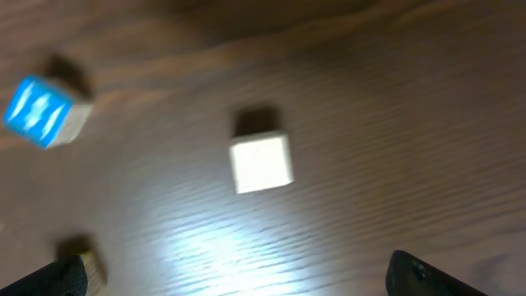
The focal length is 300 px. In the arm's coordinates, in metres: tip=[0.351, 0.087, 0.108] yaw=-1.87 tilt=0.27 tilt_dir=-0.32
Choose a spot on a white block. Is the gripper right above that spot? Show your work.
White block: pixel (260, 161)
Where the gripper would land: (230, 190)
Gap right in the image ~ 0.019 m
Gap up in the image ~ 0.025 m
Image right, in the arm's axes = (cos(yaw), sin(yaw)) = (cos(-1.87), sin(-1.87)) = (-0.295, -0.956)
Image up, in the arm's axes = (-sin(yaw), cos(yaw)) = (0.956, -0.295)
Move = gap right * image right + gap up * image up = 0.019 * (-0.295, -0.956) + 0.025 * (0.956, -0.295) = (0.018, -0.026) m
Target = tip + move = (0.351, 0.087) + (0.018, -0.026) = (0.369, 0.061) m
Length of the move = sqrt(0.018**2 + (-0.026)**2) = 0.032 m
Lined up (within 0.02 m)? 0.032 >= 0.02, so no
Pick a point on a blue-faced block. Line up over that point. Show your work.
Blue-faced block: pixel (44, 111)
Where the gripper would land: (230, 190)
Gap right in the image ~ -0.106 m
Gap up in the image ~ 0.054 m
Image right, in the arm's axes = (cos(yaw), sin(yaw)) = (cos(-1.87), sin(-1.87)) = (-0.295, -0.956)
Image up, in the arm's axes = (-sin(yaw), cos(yaw)) = (0.956, -0.295)
Move = gap right * image right + gap up * image up = -0.106 * (-0.295, -0.956) + 0.054 * (0.956, -0.295) = (0.083, 0.085) m
Target = tip + move = (0.351, 0.087) + (0.083, 0.085) = (0.434, 0.172) m
Length of the move = sqrt(0.083**2 + 0.085**2) = 0.119 m
Lined up before the move (within 0.02 m)? 0.119 >= 0.02, so no
